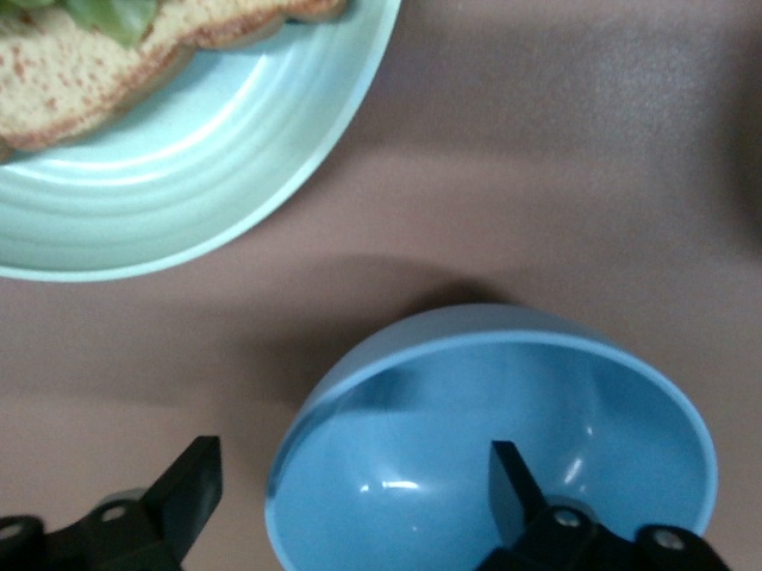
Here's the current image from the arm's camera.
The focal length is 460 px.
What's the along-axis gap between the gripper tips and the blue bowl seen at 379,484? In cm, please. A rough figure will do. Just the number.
2
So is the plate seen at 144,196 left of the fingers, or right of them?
left
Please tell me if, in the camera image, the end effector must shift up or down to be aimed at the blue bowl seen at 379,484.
down
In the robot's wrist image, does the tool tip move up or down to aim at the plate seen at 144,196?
up
